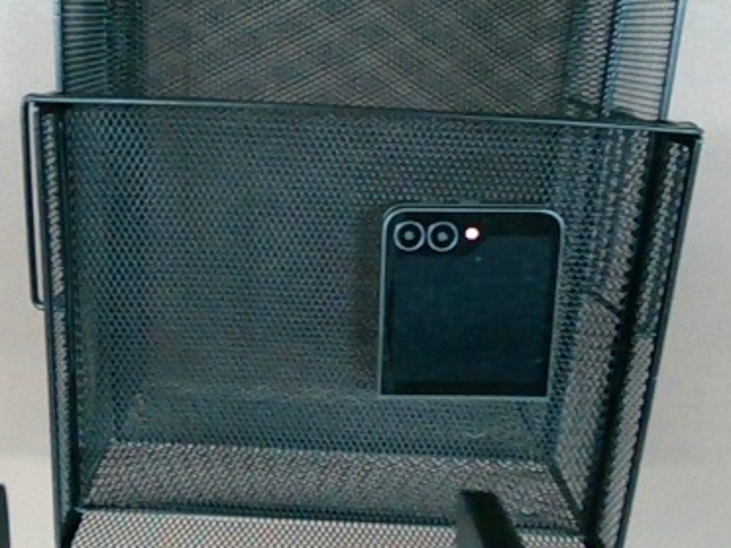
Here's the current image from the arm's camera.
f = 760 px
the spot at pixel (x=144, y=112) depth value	284 mm
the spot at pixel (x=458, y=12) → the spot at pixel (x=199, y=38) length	143 mm
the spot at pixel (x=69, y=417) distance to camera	322 mm
